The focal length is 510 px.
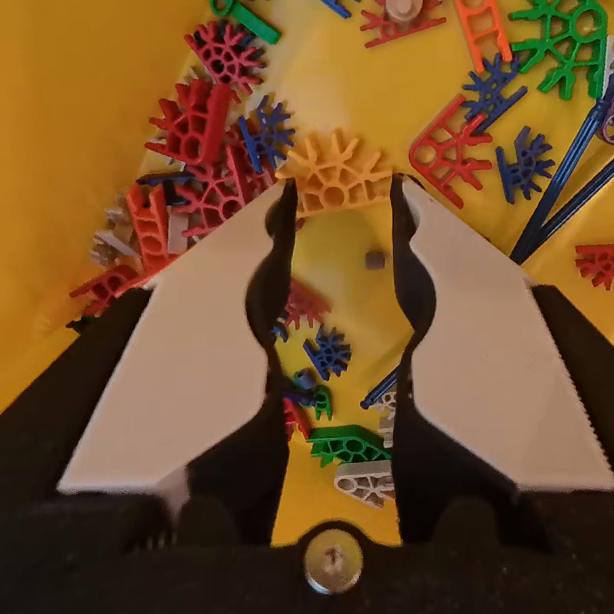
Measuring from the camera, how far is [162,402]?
7.8 centimetres

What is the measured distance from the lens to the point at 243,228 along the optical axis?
11.2 centimetres

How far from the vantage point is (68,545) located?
0.208 ft

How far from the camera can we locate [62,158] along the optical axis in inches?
4.78

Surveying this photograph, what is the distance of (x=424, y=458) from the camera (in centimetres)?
7.5

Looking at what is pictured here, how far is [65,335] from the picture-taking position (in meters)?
0.194

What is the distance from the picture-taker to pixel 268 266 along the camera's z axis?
0.102 metres

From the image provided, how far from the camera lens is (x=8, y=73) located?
0.089m

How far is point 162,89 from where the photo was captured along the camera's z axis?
142mm
